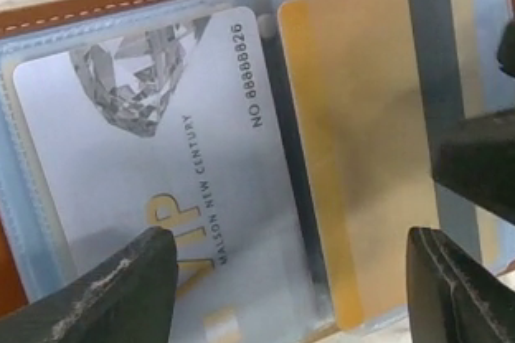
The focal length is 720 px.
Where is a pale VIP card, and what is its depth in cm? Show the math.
Position in the image: (149, 103)
Edge pixels: (65, 237), (287, 179)
Apparent size = sqrt((287 - 65)**2 + (237 - 179)**2) = 229 px
True size ~ 5.3 cm
Depth = focal length * true size / apparent size = 720 * 5.3 / 229 = 16.7 cm
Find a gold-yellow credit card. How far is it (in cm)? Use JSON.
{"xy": [382, 55], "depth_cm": 17.8}
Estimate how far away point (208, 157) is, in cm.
16.7
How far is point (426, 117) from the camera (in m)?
0.188
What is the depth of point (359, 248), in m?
0.190
